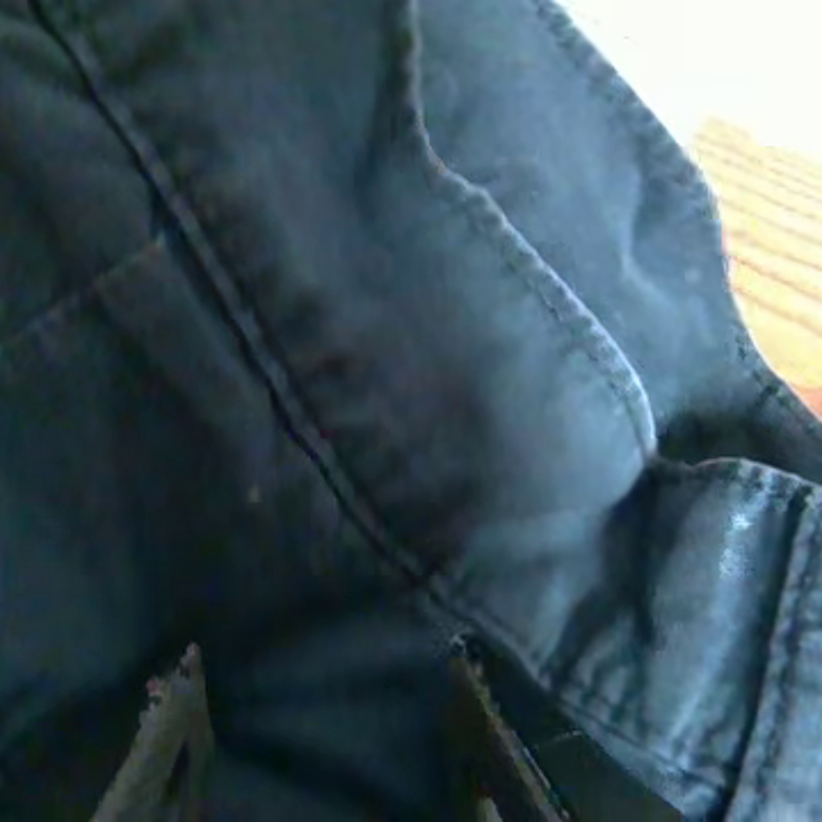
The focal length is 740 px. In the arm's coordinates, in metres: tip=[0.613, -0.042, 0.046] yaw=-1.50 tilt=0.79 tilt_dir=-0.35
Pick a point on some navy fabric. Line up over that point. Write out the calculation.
Navy fabric: pixel (272, 343)
Spot straight below the gripper: (218, 649)
Offset right in the image ≈ 0.004 m
Offset up in the image ≈ 0.056 m
Image right, in the arm's axes = (cos(yaw), sin(yaw)) = (cos(-1.50), sin(-1.50)) = (0.071, -0.997)
Image up, in the arm's axes = (-sin(yaw), cos(yaw)) = (0.997, 0.071)
Move = offset right × image right + offset up × image up = 0.004 × (0.071, -0.997) + 0.056 × (0.997, 0.071) = (0.056, 0.000) m
New position = tip + move = (0.613, -0.042) + (0.056, 0.000) = (0.669, -0.042) m
Length of the move = √(0.056² + 0.000²) = 0.056 m
Lined up already (within 0.02 m)? 0.056 ≥ 0.02, so no
